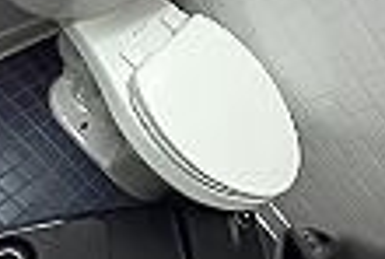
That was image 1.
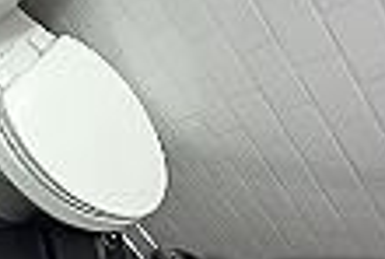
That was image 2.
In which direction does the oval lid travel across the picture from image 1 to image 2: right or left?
left
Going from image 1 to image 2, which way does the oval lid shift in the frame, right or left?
left
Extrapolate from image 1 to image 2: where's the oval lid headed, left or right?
left
